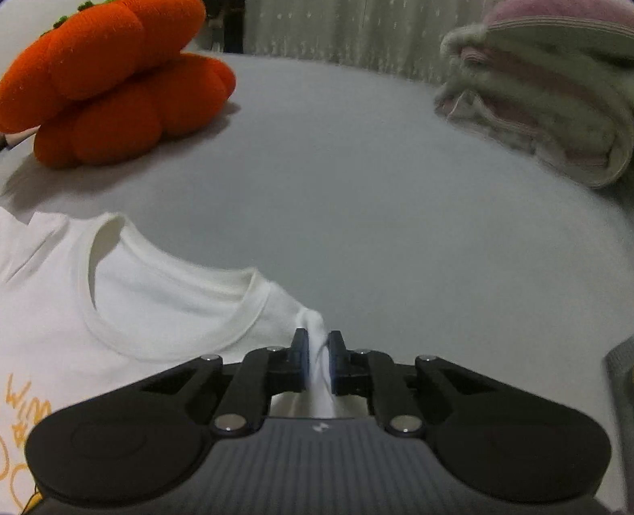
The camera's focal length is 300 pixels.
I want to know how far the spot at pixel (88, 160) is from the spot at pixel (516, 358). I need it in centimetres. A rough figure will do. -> ~45 centimetres
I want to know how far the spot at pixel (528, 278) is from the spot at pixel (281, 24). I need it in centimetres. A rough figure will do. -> ~191 centimetres
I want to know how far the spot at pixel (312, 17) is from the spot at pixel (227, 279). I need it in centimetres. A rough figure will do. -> ~185 centimetres
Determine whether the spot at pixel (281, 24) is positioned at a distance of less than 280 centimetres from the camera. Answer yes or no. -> yes
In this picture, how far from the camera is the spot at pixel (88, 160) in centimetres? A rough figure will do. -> ~26 centimetres
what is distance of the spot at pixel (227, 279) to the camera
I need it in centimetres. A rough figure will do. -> ~16 centimetres
